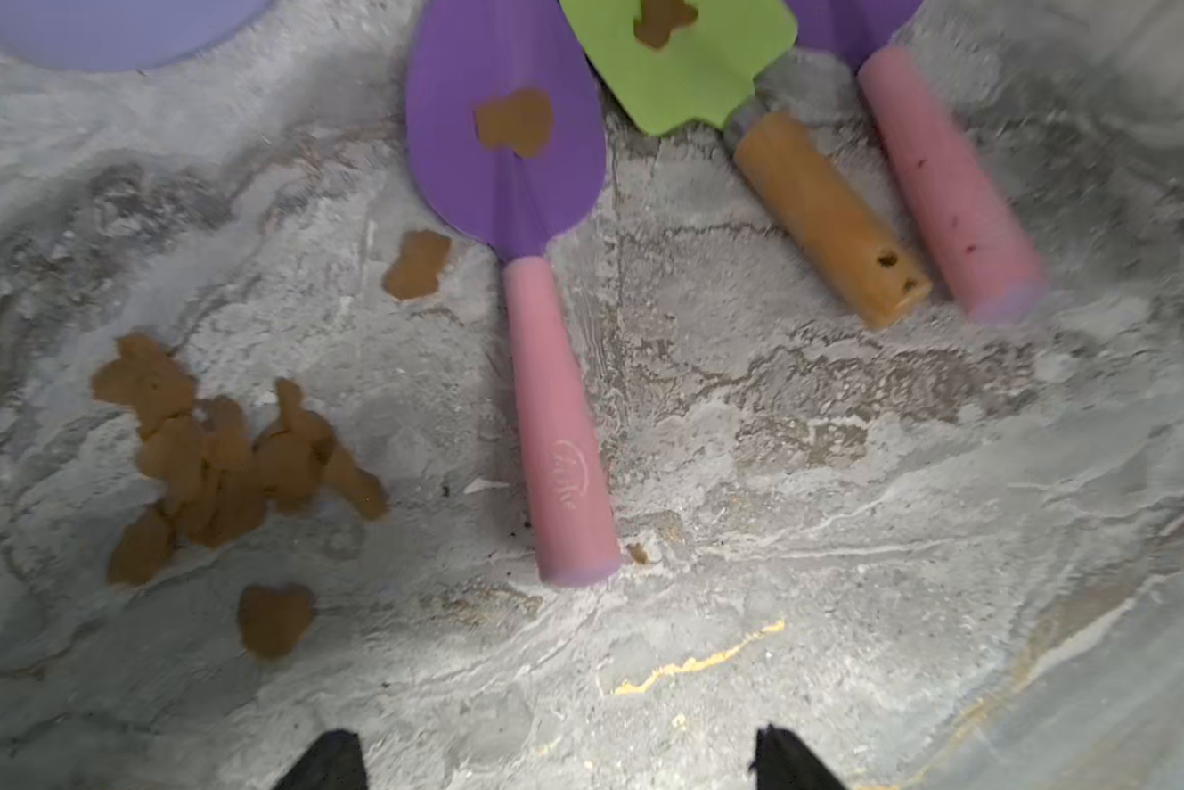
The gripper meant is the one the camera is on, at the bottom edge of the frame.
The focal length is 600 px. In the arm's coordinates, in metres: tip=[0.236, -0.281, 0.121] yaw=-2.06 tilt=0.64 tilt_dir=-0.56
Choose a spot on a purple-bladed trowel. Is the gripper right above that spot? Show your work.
Purple-bladed trowel: pixel (559, 442)
Where the gripper would land: (547, 646)
Error right in the picture ~ 0.002 m
Error up in the picture ~ 0.061 m
Picture right, in the arm's axes = (cos(yaw), sin(yaw)) = (cos(-2.06), sin(-2.06)) = (-0.470, -0.883)
Picture up, in the arm's axes = (-sin(yaw), cos(yaw)) = (0.883, -0.470)
Move = error right * picture right + error up * picture up = 0.002 * (-0.470, -0.883) + 0.061 * (0.883, -0.470) = (0.053, -0.030) m
Target = tip + move = (0.236, -0.281) + (0.053, -0.030) = (0.289, -0.311) m
Length of the move = sqrt(0.053**2 + (-0.030)**2) = 0.061 m
Lined up (within 0.02 m)? 0.061 >= 0.02, so no
